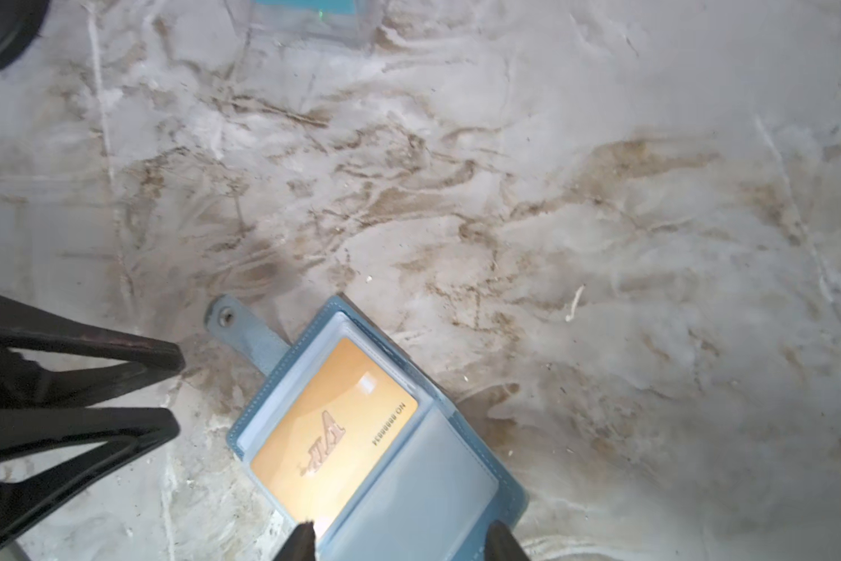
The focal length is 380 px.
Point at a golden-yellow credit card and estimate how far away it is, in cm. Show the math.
Pixel: (350, 412)
Opposite edges: (282, 503), (382, 369)
Apparent span = √((382 − 282)² + (503 − 369)²) = 167 px
Physical span ≈ 8.4 cm
Depth = focal length × physical span / apparent span = 380 × 8.4 / 167 = 19.1 cm
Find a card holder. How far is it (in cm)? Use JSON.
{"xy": [399, 547], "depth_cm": 15.6}
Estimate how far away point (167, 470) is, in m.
0.232
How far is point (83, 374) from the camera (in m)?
0.159
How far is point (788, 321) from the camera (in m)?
0.166
